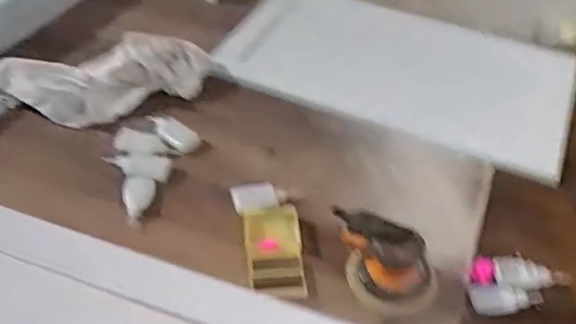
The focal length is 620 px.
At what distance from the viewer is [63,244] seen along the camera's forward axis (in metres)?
0.611

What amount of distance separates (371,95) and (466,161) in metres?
0.379

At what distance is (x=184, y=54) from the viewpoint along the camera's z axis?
3.344 ft

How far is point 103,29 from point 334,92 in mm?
511

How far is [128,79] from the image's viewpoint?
0.994 m

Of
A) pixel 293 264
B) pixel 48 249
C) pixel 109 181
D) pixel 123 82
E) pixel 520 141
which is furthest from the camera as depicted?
pixel 520 141

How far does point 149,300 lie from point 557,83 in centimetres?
100.8

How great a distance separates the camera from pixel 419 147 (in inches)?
37.94

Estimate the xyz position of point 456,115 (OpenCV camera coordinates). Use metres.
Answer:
(0.370, -0.103, 1.358)

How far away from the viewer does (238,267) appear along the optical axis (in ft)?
2.627

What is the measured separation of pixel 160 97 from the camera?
998mm

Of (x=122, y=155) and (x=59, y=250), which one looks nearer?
(x=59, y=250)

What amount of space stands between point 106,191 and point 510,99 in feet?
2.788

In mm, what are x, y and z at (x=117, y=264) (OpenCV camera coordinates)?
(-163, 99, 595)

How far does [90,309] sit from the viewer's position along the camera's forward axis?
574 millimetres

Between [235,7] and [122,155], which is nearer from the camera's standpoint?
[122,155]

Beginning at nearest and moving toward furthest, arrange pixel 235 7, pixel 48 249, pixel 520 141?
pixel 48 249
pixel 235 7
pixel 520 141

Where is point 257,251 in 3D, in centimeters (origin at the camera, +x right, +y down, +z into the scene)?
(-3.9, 11.6, 80.2)

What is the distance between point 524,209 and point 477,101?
41.4 centimetres

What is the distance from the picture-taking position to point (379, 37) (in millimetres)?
1249

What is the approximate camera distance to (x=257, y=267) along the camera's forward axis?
0.797m

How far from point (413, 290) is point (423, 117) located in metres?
0.645

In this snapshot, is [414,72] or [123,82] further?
[414,72]
